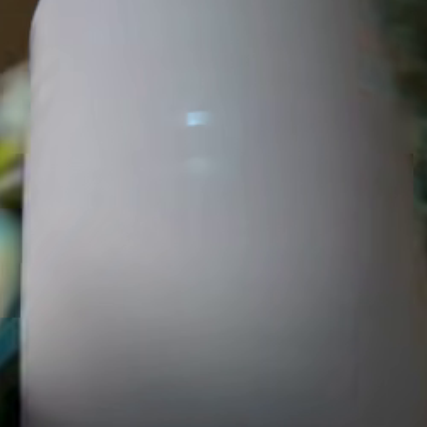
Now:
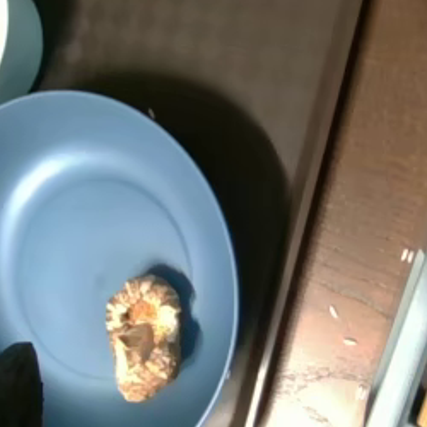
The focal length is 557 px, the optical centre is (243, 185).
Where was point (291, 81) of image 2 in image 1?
hidden
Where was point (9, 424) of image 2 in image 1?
on the gripper
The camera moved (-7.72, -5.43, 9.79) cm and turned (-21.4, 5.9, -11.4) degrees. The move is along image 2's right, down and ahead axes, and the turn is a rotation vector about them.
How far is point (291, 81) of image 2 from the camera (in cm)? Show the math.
Match in image 1: hidden, so can't triangulate
Estimated depth ≈ 29.3 cm
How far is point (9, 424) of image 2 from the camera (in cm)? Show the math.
Match in image 1: it moves with the camera, so can't triangulate
Estimated depth ≈ 8.8 cm
